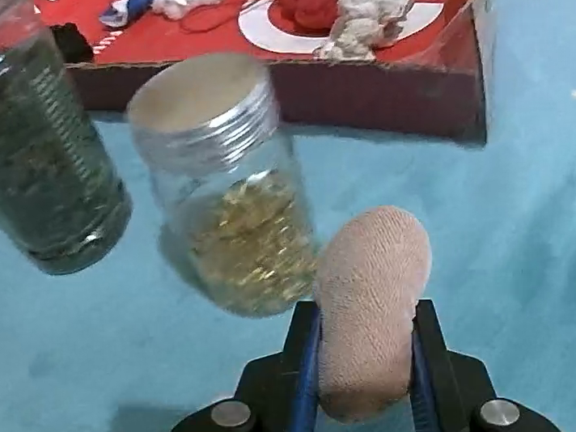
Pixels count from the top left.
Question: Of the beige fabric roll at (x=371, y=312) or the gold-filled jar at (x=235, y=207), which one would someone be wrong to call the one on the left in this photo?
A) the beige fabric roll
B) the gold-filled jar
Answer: A)

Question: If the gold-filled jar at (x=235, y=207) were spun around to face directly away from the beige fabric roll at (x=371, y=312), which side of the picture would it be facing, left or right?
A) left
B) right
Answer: A)

